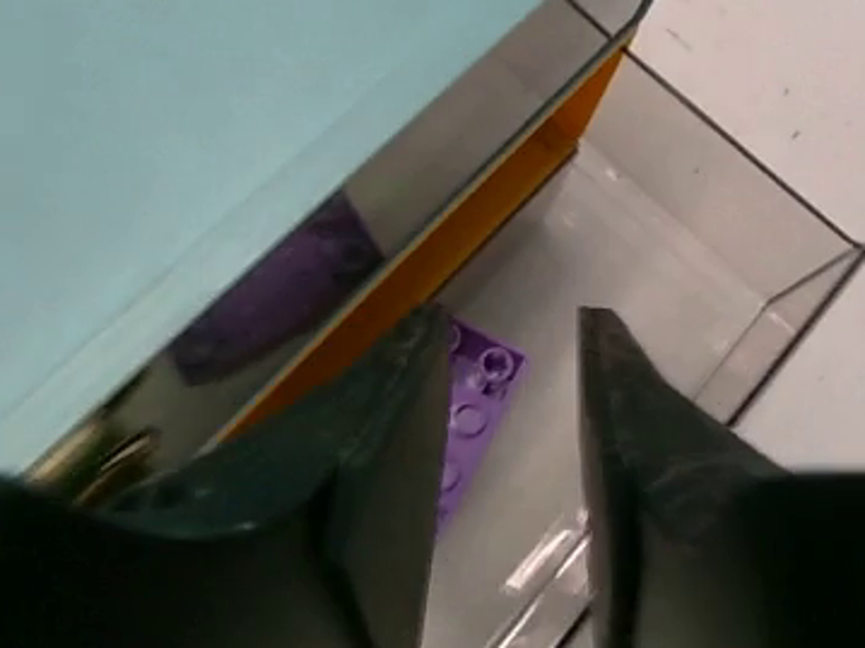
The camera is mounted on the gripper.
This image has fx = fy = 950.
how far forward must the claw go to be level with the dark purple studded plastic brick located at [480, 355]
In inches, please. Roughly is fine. 2 inches
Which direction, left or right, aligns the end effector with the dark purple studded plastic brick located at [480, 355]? left
